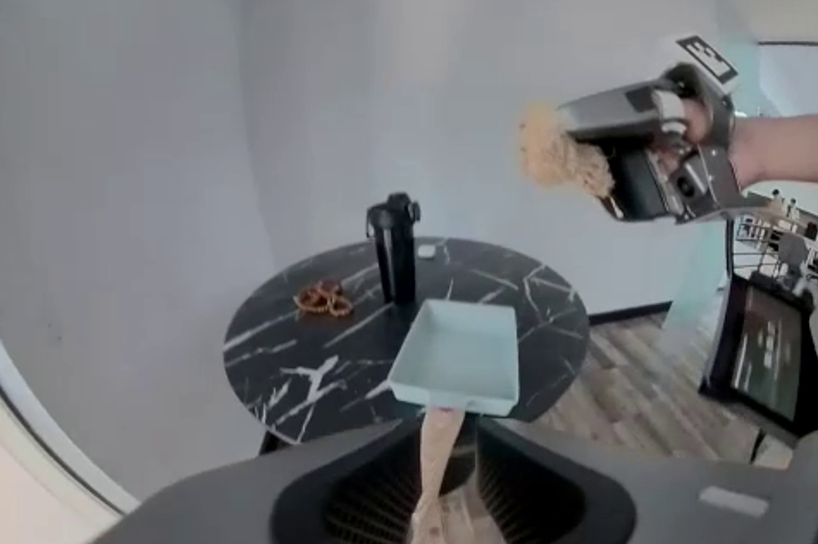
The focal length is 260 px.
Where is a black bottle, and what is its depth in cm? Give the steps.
Location: (393, 248)
Edge pixels: (375, 248), (416, 250)
Span in pixels = √((416 − 375)² + (250 − 248)²) = 41 px
True span ≈ 8.0 cm
Depth = focal length × true span ÷ span in pixels = 260 × 8.0 ÷ 41 = 50.7 cm
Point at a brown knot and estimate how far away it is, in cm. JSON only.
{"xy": [322, 300], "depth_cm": 53.6}
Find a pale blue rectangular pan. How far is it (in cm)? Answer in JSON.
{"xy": [457, 357], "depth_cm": 39.1}
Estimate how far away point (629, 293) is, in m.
1.449
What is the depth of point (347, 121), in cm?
88.4
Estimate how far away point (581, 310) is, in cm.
49.8
